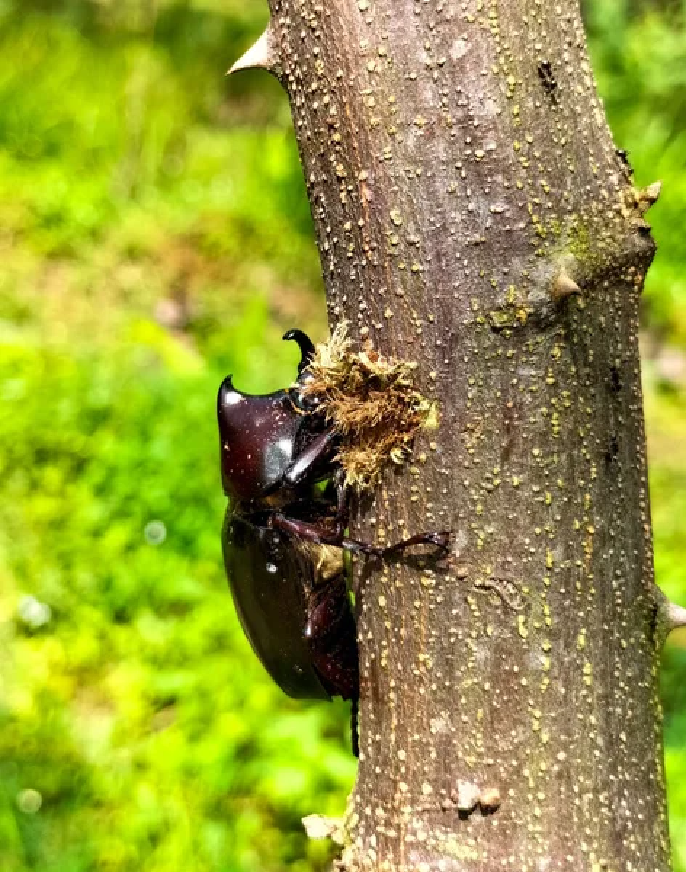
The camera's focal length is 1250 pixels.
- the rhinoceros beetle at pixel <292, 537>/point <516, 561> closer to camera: Point <516, 561>
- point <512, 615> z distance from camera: 0.10 meters
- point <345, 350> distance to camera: 0.11 meters
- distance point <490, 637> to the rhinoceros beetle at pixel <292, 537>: 0.05 meters
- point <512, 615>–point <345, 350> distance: 0.03 meters
